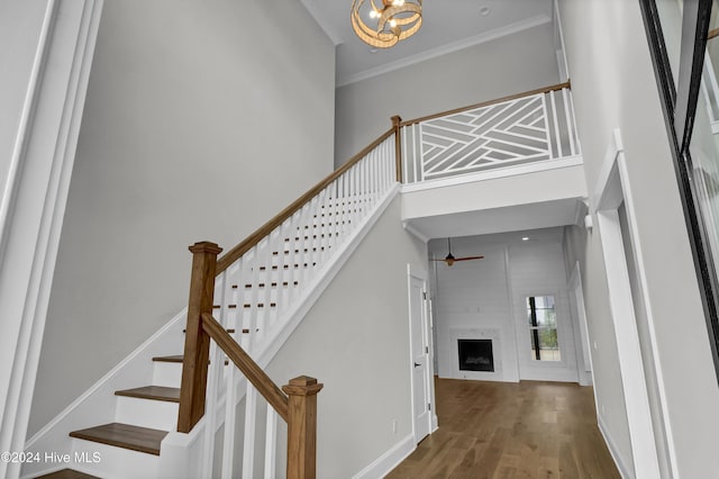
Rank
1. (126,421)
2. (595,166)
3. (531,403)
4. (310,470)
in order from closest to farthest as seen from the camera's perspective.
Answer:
(310,470), (126,421), (595,166), (531,403)

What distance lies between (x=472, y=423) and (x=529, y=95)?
4449 mm

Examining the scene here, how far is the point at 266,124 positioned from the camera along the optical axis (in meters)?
4.77

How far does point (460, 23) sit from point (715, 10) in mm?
6858

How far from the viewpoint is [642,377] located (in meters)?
2.82

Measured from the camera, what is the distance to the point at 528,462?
12.5ft

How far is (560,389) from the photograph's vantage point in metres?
8.17

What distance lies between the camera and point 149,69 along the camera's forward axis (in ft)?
10.8

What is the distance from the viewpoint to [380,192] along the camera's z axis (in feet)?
14.3

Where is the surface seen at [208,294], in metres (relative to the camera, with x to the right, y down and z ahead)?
(-0.85, 0.31, 2.12)

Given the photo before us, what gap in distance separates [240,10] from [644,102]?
14.8 feet

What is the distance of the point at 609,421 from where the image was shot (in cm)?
413

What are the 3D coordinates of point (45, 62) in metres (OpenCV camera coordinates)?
(-0.65, -0.37, 0.78)

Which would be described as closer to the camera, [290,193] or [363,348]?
[363,348]

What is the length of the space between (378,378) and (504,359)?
723 centimetres

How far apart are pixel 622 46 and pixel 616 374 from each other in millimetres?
2743

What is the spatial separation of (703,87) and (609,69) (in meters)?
1.79

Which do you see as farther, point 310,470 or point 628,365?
point 628,365

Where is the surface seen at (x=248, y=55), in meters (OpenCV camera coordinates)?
(-1.35, -2.24, 4.60)

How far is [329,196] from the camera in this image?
3.52m

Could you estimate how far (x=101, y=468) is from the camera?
220 cm

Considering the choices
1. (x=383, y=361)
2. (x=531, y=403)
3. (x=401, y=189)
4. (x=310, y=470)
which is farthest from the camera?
(x=531, y=403)

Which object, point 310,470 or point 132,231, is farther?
point 132,231
